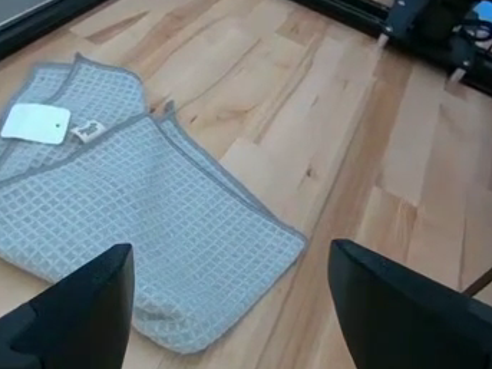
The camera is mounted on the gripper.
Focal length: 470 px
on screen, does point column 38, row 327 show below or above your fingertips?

below

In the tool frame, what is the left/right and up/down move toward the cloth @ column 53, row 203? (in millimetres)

left: 100 millimeters, down: 65 millimeters

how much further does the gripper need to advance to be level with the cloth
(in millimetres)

roughly 193 millimeters

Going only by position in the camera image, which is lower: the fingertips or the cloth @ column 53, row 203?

the fingertips

